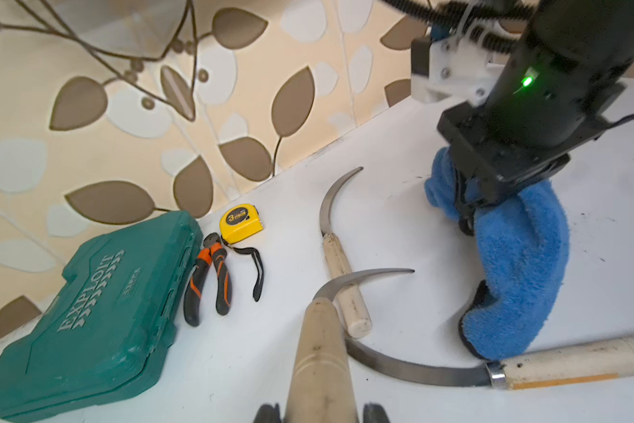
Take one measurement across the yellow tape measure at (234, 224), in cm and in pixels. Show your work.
Actual size: about 5.7 cm
Edge pixels: (220, 232), (258, 213)
Size in pixels = sqrt((258 - 220)^2 + (232 - 213)^2) = 42 px
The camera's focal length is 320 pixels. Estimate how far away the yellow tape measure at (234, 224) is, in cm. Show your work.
Distance from the camera = focal length * actual size / size in pixels = 320 * 5.7 / 42 = 43.4 cm
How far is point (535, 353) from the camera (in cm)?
22.7
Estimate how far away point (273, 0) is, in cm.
48.2
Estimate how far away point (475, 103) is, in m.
0.257
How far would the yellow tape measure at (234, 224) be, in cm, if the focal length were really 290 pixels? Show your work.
Distance from the camera = focal length * actual size / size in pixels = 290 * 5.7 / 42 = 39.4 cm
